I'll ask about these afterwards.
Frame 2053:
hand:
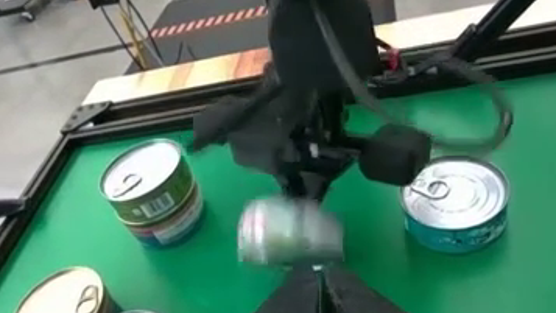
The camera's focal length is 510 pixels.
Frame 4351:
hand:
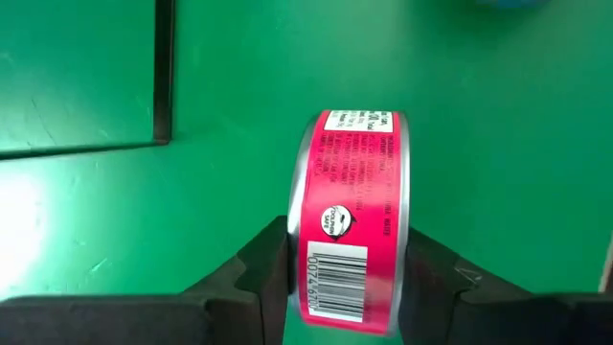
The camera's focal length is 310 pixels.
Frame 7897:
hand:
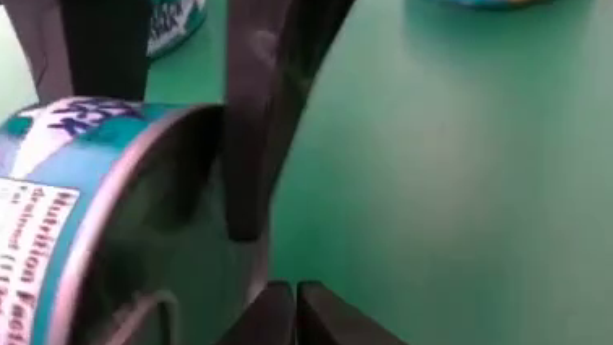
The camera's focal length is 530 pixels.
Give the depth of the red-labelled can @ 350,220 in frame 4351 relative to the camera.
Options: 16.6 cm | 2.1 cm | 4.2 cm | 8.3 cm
8.3 cm
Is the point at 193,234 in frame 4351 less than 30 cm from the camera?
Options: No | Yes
Yes
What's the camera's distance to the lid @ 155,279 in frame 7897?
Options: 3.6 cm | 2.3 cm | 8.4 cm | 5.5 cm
8.4 cm
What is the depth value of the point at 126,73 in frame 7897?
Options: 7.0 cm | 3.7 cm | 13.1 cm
13.1 cm
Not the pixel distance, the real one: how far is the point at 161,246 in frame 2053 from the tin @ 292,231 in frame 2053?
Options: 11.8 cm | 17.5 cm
17.5 cm
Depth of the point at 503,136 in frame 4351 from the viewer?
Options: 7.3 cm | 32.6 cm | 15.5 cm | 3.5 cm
15.5 cm
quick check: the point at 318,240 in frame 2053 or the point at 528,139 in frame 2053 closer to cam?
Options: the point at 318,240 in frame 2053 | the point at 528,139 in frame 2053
the point at 318,240 in frame 2053
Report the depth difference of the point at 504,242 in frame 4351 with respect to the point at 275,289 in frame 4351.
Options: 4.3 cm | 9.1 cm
9.1 cm
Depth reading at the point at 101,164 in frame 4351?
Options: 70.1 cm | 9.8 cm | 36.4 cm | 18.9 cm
18.9 cm
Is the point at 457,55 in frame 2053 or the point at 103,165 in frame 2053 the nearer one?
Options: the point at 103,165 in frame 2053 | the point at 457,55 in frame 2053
the point at 457,55 in frame 2053
